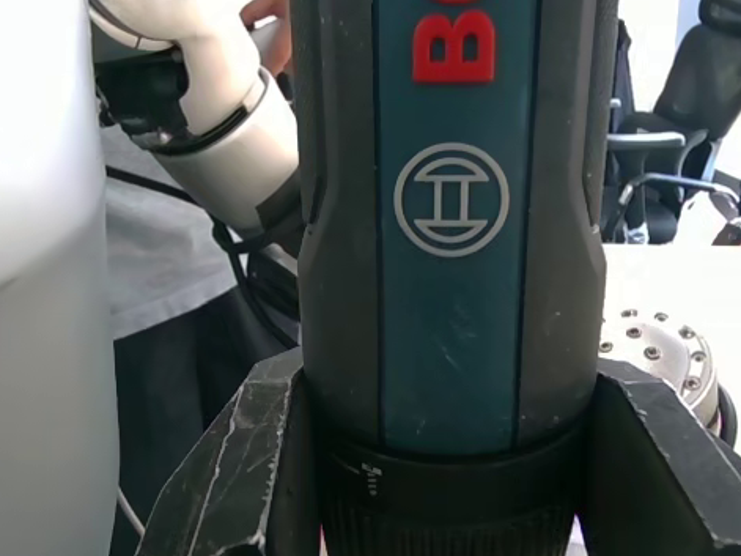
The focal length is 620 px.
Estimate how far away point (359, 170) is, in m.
0.06
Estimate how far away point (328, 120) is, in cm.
6.4
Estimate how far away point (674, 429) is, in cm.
6.7
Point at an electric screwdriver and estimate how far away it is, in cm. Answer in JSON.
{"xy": [455, 43], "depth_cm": 5.9}
